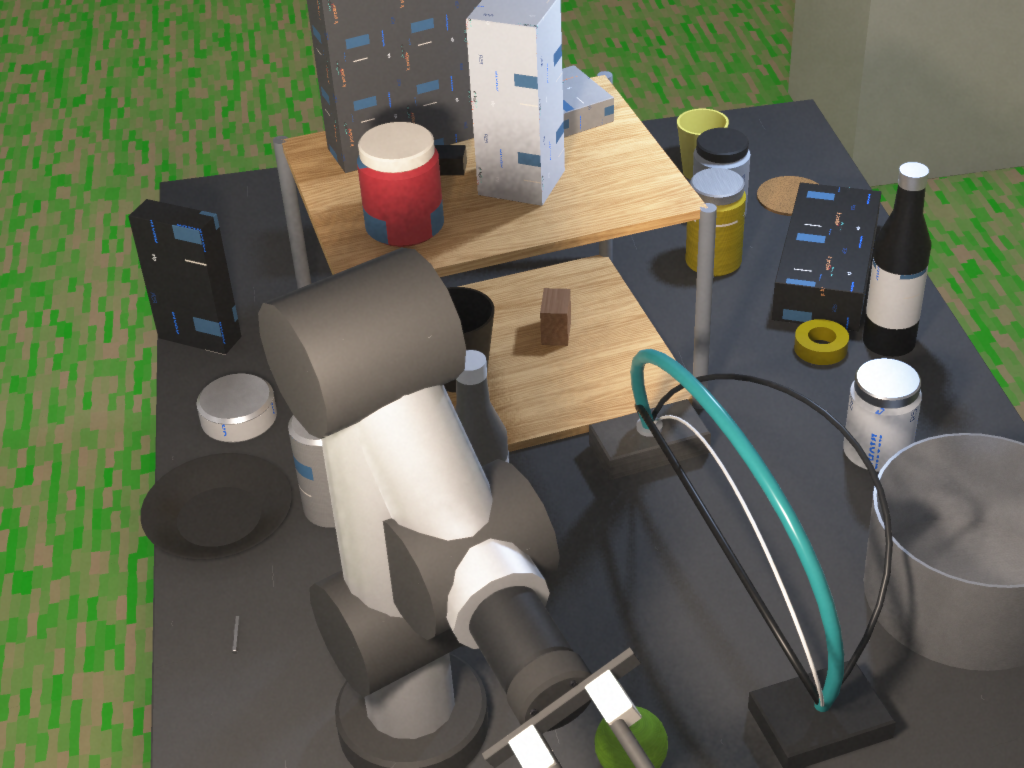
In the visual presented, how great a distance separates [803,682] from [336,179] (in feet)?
2.299

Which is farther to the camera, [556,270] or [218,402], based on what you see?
[556,270]

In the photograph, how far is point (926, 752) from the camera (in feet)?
4.343

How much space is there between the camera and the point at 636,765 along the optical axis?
1.017 metres

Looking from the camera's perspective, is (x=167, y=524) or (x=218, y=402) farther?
(x=218, y=402)

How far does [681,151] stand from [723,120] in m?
0.068

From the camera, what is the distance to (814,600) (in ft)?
4.798

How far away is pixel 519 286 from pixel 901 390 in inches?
20.28

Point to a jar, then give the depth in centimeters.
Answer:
(882, 410), 153.7 centimeters

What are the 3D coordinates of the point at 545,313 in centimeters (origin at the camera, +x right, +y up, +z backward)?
(3.8, 8.0, -173.4)

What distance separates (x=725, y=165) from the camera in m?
1.886

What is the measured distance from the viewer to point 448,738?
51.77 inches

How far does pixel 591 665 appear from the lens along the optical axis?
1.414 m

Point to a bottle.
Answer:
(899, 269)

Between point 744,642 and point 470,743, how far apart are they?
0.935ft

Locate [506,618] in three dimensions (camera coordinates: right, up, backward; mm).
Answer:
(-4, -169, -1096)

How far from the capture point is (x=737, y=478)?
1596 millimetres

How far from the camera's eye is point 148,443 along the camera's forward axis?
3023 millimetres

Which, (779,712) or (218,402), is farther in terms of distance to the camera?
(218,402)
